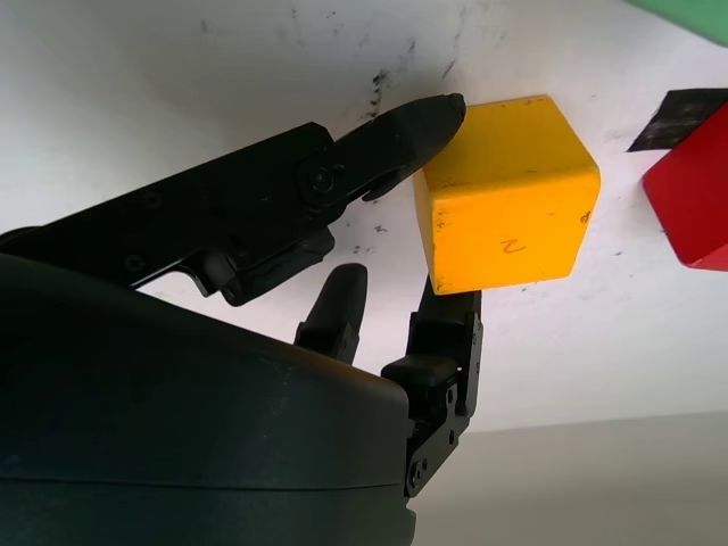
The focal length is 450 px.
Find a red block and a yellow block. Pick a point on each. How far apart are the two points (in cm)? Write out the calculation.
Red block: at (686, 187), depth ≈ 17.5 cm
Yellow block: at (506, 198), depth ≈ 12.9 cm
Difference across the image ≈ 8.6 cm
Depth difference = 17.5 - 12.9 = 4.6 cm
Total distance = √(difference across the image² + depth difference²) = √(8.6² + 4.6²) = 9.8 cm
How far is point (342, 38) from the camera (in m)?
0.131
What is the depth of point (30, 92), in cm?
13.9
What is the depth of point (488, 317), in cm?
31.1
